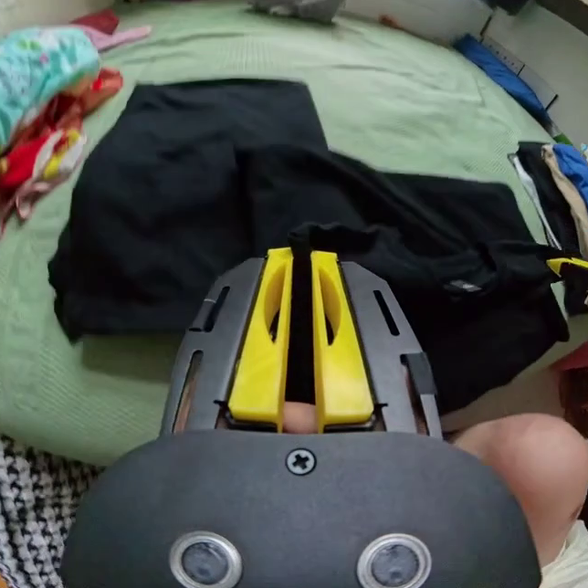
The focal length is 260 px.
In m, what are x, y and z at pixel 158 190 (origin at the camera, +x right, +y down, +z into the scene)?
(-0.155, -0.113, 0.251)

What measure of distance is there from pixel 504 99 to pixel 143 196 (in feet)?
5.237

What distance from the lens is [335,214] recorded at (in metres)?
0.288

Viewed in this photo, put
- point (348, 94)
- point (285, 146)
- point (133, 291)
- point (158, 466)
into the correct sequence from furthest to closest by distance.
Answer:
1. point (348, 94)
2. point (285, 146)
3. point (133, 291)
4. point (158, 466)

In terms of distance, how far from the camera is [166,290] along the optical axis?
23.4 cm

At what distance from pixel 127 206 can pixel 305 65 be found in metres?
0.592

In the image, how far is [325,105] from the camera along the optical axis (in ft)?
1.384

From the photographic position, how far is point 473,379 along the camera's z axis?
30.7cm

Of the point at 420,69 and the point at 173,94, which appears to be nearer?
the point at 173,94

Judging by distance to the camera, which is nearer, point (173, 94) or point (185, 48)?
point (173, 94)

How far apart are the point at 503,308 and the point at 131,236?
1.704 ft

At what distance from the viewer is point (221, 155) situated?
284 millimetres

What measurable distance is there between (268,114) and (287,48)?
0.492m

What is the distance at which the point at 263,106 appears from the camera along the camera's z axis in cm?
33.3

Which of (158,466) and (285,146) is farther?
(285,146)

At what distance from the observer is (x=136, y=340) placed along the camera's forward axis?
25.4cm

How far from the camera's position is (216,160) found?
0.280 metres

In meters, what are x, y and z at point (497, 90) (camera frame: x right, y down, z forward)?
(1.082, -1.048, 0.800)

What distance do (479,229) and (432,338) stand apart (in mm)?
237

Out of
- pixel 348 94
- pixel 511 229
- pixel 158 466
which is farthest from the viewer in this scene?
pixel 348 94

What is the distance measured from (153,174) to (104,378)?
240mm

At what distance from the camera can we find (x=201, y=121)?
0.301m

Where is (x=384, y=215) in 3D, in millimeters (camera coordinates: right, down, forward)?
(122, -103, 318)
